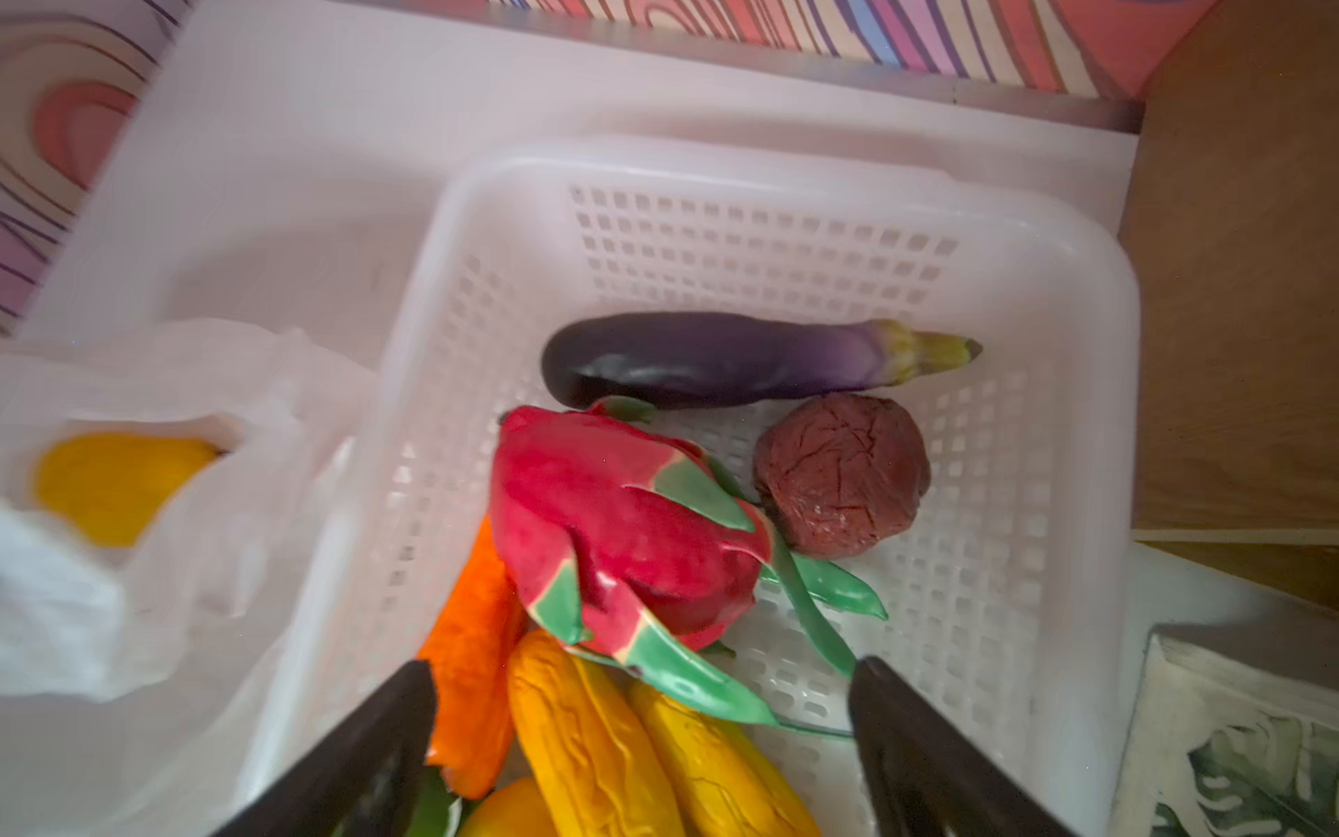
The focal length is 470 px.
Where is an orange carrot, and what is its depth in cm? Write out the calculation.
Position in the image: (470, 652)
Endpoints: (420, 649), (508, 662)
Size in the image = √((508 − 420)² + (662 − 649)²) = 89 px
Physical size ≈ 3.7 cm
Depth = focal length × physical size / size in the image = 470 × 3.7 / 89 = 19.5 cm
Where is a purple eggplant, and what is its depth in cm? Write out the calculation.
Position in the image: (724, 359)
Endpoints: (540, 362), (977, 356)
Size in the image = √((977 − 540)² + (362 − 356)²) = 437 px
Physical size ≈ 20.7 cm
Depth = focal length × physical size / size in the image = 470 × 20.7 / 437 = 22.3 cm
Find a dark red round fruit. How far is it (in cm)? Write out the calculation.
Position in the image: (841, 471)
Endpoints: (776, 507), (920, 433)
Size in the image = √((920 − 776)² + (507 − 433)²) = 162 px
Physical size ≈ 6.8 cm
Depth = focal length × physical size / size in the image = 470 × 6.8 / 162 = 19.7 cm
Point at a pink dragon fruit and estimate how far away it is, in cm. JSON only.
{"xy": [631, 529], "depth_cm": 17.3}
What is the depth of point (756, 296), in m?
0.242
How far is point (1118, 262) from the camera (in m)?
0.159
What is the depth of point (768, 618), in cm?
25.1
